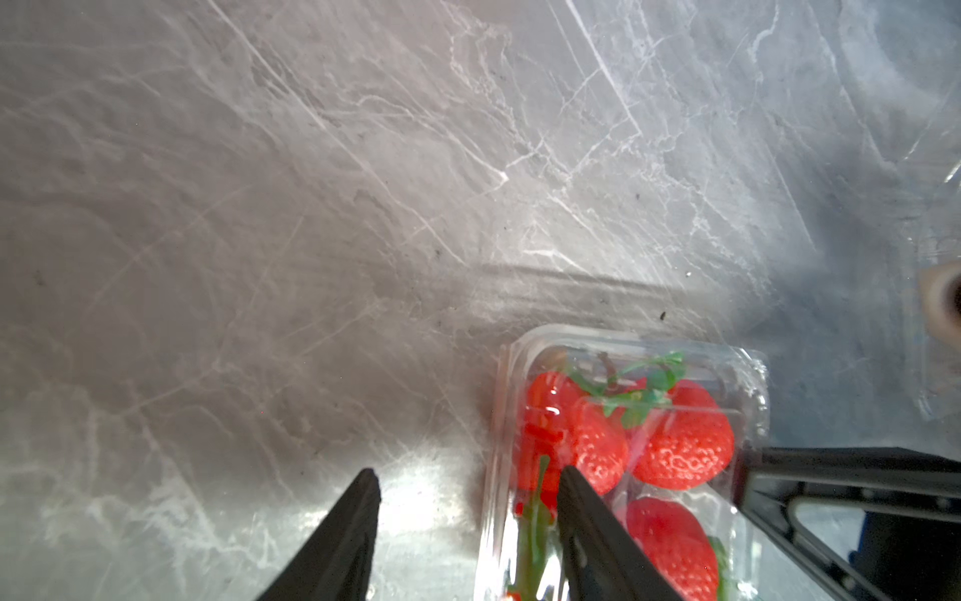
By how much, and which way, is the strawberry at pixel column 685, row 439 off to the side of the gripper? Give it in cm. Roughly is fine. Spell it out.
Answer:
Eight centimetres right.
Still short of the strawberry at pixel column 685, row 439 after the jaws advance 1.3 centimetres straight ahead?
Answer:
Yes.
